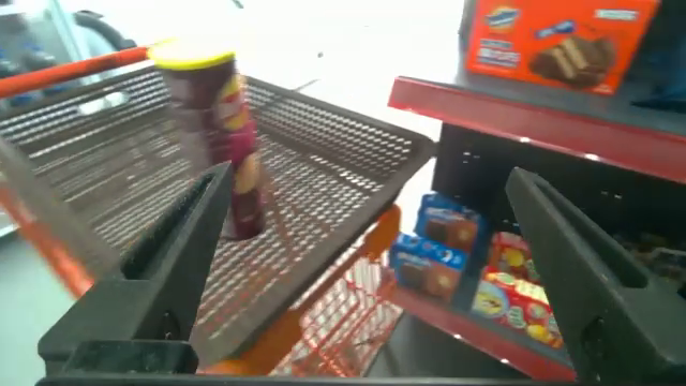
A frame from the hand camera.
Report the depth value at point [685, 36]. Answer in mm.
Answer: roughly 354 mm
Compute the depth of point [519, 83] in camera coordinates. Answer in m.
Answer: roughly 0.418 m
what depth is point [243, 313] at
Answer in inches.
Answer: roughly 10.8 in
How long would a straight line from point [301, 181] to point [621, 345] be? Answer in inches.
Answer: roughly 16.1 in
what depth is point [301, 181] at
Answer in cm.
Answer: roughly 46.3 cm
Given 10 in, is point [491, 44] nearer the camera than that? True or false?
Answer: false
